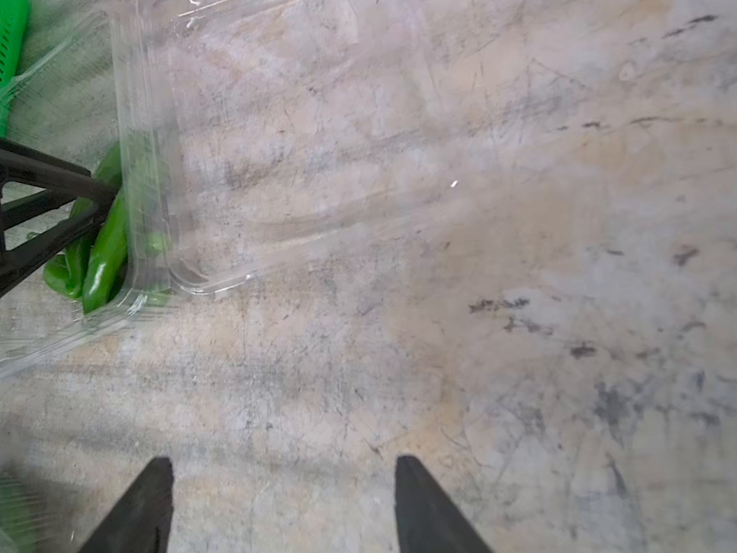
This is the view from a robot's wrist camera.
> need distance the peppers at pixel (104, 250) to point (252, 244)
Roughly 8 centimeters.
> Could you estimate how far the peppers at pixel (104, 250) is from the camera?
19 centimeters.
> How far is point (618, 505) from where the picture was taken?
Somewhere near 15 centimeters.
